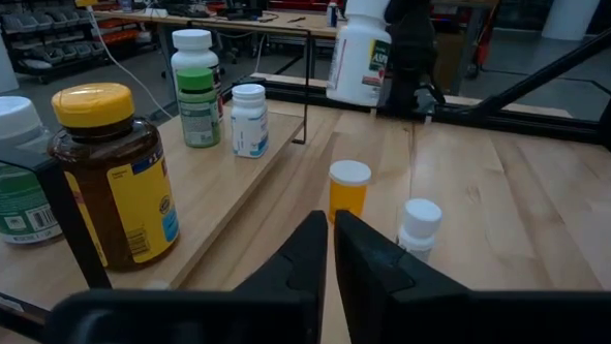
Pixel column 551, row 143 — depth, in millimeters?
Pixel column 551, row 143 sits 605 mm from the camera.
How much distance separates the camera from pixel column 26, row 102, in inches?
Pixel column 26, row 102 has a depth from the camera of 10.2 in.
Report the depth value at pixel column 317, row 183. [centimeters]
Relative to the camera, pixel column 317, row 183 sits at a depth of 46.9 cm.
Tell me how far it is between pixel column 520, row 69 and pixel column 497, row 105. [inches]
Pixel column 520, row 69 and pixel column 497, row 105 are 138.7 in apart.
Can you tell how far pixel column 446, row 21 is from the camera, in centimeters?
The z-distance from the camera to pixel column 446, row 21 is 222.4 cm.
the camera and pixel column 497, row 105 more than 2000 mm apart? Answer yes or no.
no
